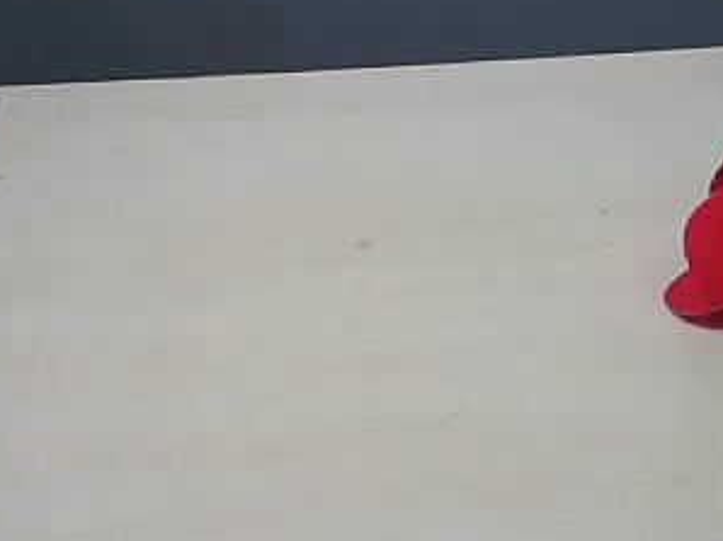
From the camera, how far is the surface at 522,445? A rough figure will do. 388 millimetres
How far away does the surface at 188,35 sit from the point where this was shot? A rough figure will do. 835 millimetres
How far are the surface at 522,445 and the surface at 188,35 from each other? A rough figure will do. 527 millimetres
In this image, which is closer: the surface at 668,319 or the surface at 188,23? The surface at 668,319
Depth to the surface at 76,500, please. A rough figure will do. 375 millimetres
